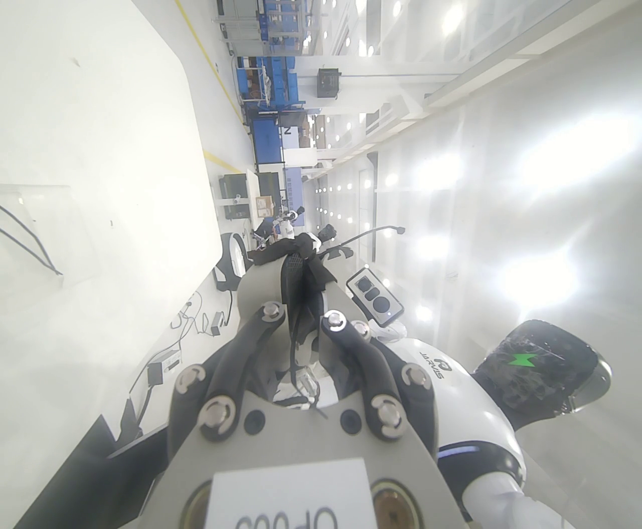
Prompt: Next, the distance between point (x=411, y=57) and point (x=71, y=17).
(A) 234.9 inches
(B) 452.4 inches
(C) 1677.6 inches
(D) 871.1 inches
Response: A

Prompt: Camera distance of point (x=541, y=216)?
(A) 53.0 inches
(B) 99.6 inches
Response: B

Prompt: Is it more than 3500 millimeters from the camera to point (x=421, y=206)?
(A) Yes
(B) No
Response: A

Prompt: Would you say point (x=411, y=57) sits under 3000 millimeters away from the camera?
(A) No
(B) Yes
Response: A

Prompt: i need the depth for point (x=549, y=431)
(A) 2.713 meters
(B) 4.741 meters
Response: A

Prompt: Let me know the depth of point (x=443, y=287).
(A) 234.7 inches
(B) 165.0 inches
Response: B

